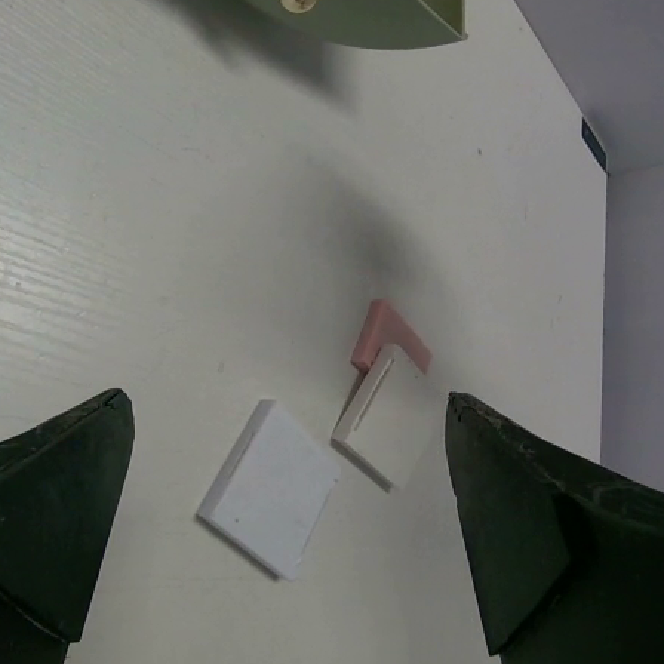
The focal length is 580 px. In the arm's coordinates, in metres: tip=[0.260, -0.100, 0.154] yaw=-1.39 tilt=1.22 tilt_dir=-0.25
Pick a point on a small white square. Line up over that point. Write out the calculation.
Small white square: at (264, 503)
Spot straight below the gripper: (39, 408)
Offset right in the image ≈ 0.124 m
Offset up in the image ≈ -0.050 m
Image right, in the arm's axes = (cos(yaw), sin(yaw)) = (cos(-1.39), sin(-1.39)) = (0.180, -0.984)
Image up, in the arm's axes = (-sin(yaw), cos(yaw)) = (0.984, 0.180)
Move = offset right · image right + offset up · image up = 0.124 · (0.180, -0.984) + (-0.050) · (0.984, 0.180) = (-0.027, -0.131) m
Goal = tip + move = (0.260, -0.100) + (-0.027, -0.131) = (0.233, -0.231) m
Distance to move = √((-0.027)² + (-0.131)²) = 0.134 m
Already lined up (within 0.02 m)? 0.134 ≥ 0.02, so no
